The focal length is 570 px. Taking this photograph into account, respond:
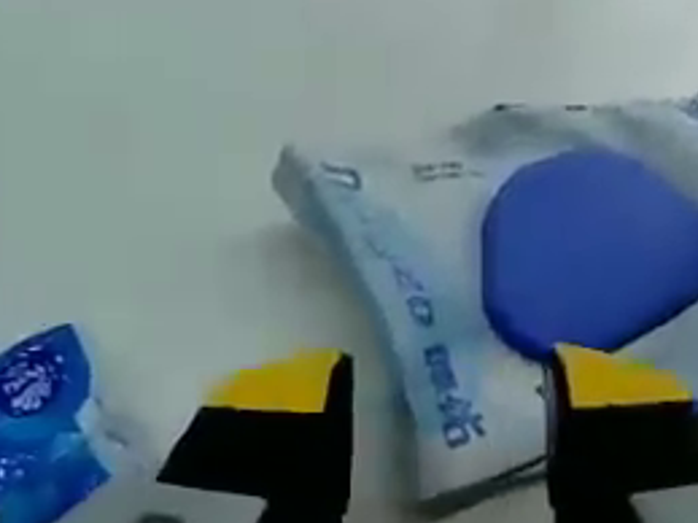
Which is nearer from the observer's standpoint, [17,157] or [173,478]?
[173,478]

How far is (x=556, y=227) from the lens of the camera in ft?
0.604

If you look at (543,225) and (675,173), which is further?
(675,173)

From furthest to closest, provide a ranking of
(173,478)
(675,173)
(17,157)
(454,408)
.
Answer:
(675,173) → (17,157) → (454,408) → (173,478)

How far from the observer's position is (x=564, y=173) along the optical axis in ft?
0.647

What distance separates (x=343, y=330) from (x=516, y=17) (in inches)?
8.28

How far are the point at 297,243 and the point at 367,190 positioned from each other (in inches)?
1.15

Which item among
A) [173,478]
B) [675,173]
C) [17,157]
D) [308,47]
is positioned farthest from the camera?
[308,47]

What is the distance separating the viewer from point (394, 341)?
137 mm

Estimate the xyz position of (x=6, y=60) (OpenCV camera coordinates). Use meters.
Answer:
(-0.145, -0.069, 0.194)

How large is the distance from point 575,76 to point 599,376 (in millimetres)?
209

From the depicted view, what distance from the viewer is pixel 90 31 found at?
0.213 meters

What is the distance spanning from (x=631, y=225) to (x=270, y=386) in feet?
0.494

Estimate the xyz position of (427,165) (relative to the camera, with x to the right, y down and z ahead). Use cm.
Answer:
(2.6, -3.2, 18.9)

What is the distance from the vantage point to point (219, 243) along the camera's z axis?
176 mm

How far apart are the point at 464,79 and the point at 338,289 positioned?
12.4 centimetres

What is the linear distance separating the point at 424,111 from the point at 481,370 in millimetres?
116

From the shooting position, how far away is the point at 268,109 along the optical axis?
20.9cm

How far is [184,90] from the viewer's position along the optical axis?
20.6cm

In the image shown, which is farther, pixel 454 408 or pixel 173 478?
pixel 454 408

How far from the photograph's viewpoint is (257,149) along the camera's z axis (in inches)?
7.81

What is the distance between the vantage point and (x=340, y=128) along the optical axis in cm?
21.1

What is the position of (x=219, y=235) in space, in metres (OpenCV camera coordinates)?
(-0.041, -0.007, 0.177)
